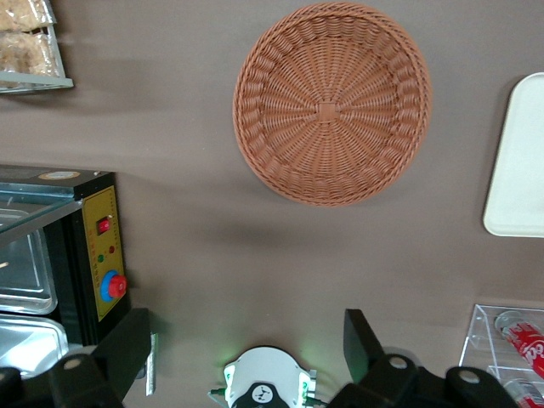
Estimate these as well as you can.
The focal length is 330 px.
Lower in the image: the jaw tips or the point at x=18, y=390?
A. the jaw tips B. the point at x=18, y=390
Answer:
B. the point at x=18, y=390
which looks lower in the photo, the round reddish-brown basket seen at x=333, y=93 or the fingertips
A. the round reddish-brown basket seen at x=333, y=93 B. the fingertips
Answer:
B. the fingertips
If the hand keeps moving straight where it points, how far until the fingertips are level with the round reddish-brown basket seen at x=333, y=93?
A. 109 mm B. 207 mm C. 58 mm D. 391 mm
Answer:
D. 391 mm
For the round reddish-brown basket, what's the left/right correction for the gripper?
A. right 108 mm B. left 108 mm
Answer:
A. right 108 mm
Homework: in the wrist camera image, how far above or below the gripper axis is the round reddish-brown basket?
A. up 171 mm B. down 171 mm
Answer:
A. up 171 mm
